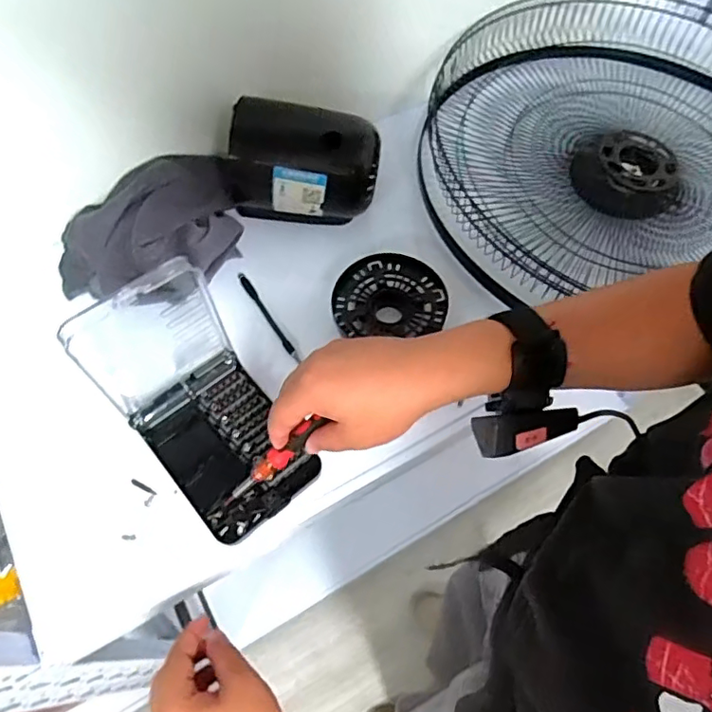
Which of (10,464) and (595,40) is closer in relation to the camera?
(10,464)

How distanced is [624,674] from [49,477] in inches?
18.54

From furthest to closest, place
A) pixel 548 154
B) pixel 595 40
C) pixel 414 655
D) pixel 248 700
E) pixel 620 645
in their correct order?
pixel 414 655 → pixel 595 40 → pixel 548 154 → pixel 248 700 → pixel 620 645

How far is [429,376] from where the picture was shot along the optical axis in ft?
1.154

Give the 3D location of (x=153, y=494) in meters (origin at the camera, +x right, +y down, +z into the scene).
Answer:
(-0.178, 0.122, 0.489)

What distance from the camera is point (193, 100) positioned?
2.060 feet

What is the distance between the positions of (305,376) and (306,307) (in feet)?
0.776

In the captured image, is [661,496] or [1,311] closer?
[661,496]

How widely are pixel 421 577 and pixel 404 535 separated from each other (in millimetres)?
135

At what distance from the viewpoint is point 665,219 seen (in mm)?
638

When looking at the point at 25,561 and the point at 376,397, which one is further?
the point at 25,561

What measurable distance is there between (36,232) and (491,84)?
56.9 centimetres

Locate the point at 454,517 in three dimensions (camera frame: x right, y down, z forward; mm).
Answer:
(220, 359, 1237)

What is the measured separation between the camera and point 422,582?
4.162 feet

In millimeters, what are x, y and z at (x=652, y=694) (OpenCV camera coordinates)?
(133, 151, 247)

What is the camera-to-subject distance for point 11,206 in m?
0.624

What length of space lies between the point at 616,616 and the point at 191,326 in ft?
1.346

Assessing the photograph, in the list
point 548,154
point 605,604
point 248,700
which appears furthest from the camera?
point 548,154

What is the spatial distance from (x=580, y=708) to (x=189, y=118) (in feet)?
2.126

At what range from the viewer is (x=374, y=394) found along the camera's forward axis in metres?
0.353

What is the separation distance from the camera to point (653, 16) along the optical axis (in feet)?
2.405

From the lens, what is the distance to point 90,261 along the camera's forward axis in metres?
0.562

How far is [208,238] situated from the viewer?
0.570 metres
